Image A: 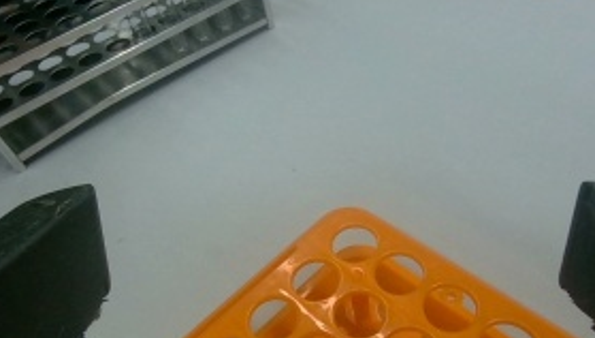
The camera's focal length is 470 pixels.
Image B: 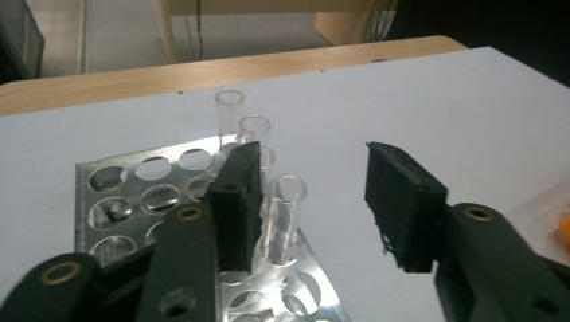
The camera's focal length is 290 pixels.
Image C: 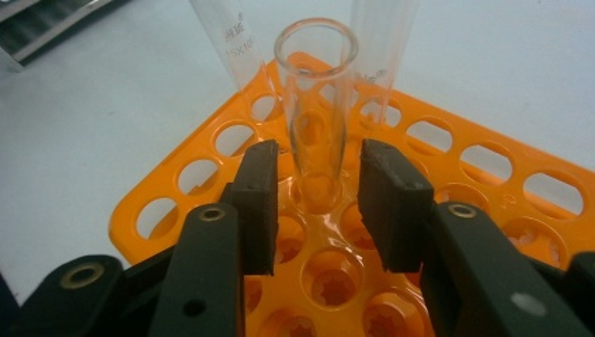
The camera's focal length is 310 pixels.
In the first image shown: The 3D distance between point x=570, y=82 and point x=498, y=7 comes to 11 cm.
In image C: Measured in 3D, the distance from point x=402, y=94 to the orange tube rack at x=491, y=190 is 5 cm.
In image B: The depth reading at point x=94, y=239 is 13 cm.
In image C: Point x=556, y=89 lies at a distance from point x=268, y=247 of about 21 cm.
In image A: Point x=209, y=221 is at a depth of 27 cm.
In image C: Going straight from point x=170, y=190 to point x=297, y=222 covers 6 cm.
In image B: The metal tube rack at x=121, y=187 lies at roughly 15 cm from the camera.
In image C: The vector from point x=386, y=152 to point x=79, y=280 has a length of 8 cm.
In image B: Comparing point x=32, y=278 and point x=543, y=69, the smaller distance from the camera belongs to point x=32, y=278.
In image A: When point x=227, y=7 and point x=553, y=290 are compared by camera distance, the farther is point x=227, y=7.
